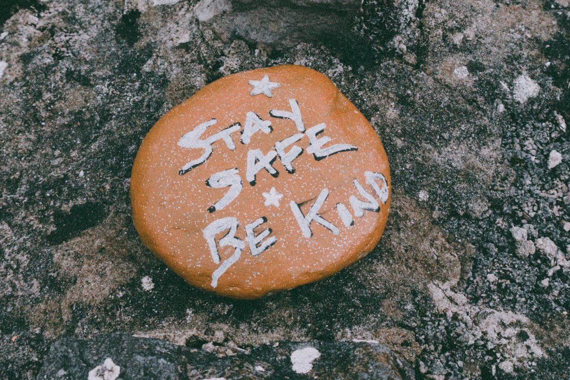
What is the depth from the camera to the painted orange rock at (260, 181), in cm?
28.0
